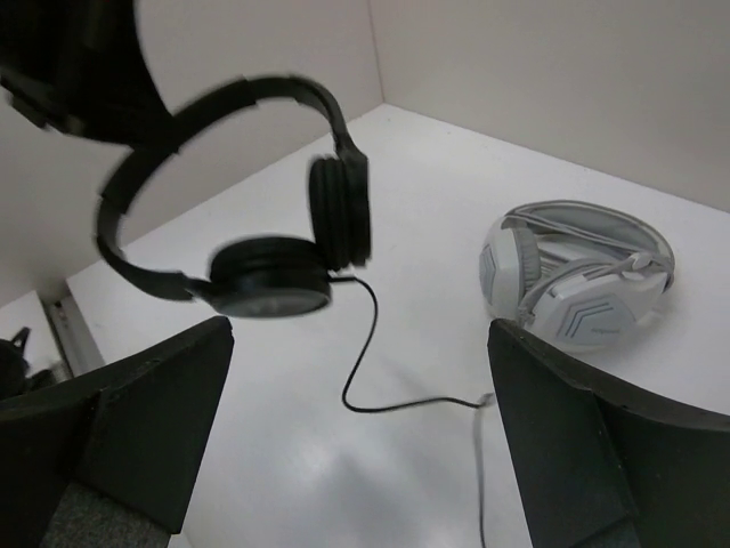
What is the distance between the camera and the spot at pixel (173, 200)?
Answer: The spot at pixel (173, 200) sits 76.7 cm from the camera.
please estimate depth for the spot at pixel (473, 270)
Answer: From the look of it, the spot at pixel (473, 270) is 56.7 cm from the camera.
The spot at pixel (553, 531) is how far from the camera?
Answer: The estimated depth of the spot at pixel (553, 531) from the camera is 9.5 cm.
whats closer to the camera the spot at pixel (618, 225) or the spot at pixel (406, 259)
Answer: Of the two, the spot at pixel (618, 225) and the spot at pixel (406, 259), the one nearest the camera is the spot at pixel (618, 225).
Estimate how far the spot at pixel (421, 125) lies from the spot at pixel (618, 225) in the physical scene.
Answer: The direct distance between the spot at pixel (618, 225) and the spot at pixel (421, 125) works out to 47.0 cm.
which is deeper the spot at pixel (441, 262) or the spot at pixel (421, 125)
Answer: In terms of distance to the camera, between the spot at pixel (441, 262) and the spot at pixel (421, 125) the larger belongs to the spot at pixel (421, 125).
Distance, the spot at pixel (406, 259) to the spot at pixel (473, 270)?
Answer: The spot at pixel (406, 259) and the spot at pixel (473, 270) are 9.1 cm apart.
